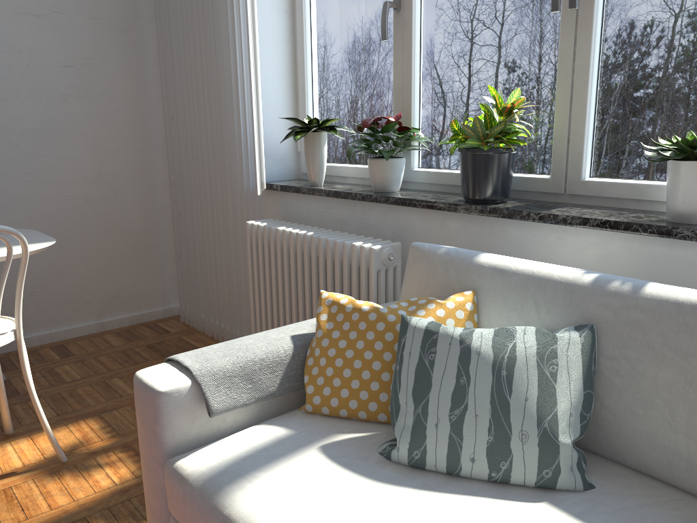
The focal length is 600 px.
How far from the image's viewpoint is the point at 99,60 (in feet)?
11.3

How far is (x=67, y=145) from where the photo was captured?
3.40 metres

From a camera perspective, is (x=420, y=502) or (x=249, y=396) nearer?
(x=420, y=502)

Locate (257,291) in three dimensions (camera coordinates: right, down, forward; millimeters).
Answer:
(-418, 88, 2779)

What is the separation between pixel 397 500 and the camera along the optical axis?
120cm

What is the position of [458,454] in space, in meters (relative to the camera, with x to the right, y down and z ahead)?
(0.23, 0.38, 1.27)

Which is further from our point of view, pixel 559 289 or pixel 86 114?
pixel 86 114

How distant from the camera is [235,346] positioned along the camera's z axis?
1.63 meters

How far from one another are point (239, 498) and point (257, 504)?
5 centimetres

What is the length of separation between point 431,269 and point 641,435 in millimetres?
706

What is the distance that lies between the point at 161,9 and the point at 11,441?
2351 millimetres

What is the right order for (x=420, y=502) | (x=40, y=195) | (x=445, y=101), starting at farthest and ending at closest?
(x=40, y=195), (x=445, y=101), (x=420, y=502)

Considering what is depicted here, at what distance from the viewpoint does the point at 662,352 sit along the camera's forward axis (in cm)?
125

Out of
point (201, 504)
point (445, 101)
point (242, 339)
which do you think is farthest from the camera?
point (445, 101)

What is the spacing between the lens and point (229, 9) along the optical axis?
111 inches

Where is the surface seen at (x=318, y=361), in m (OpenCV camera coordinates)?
(-0.08, 0.24, 1.61)

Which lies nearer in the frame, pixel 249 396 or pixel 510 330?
pixel 510 330

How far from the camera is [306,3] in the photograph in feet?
9.47

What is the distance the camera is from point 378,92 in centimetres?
264

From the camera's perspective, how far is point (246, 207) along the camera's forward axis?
3.00 meters

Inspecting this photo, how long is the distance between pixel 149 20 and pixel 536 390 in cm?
329

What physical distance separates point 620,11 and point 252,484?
169cm

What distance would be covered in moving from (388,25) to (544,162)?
3.10ft
